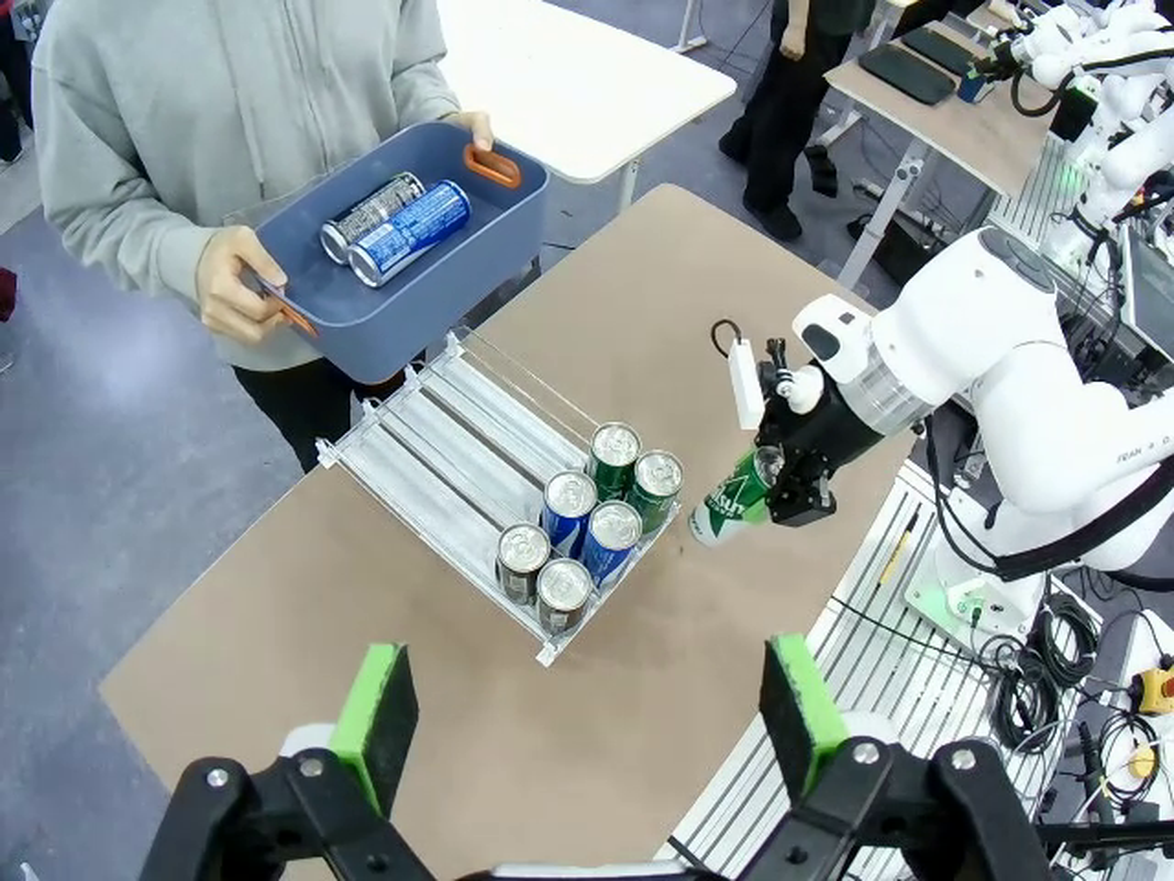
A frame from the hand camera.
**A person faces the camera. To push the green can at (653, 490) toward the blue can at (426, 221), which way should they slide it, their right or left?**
right

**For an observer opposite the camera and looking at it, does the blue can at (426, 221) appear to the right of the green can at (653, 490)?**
yes

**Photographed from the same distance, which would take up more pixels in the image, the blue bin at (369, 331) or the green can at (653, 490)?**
the blue bin

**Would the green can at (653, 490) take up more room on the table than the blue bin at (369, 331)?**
no

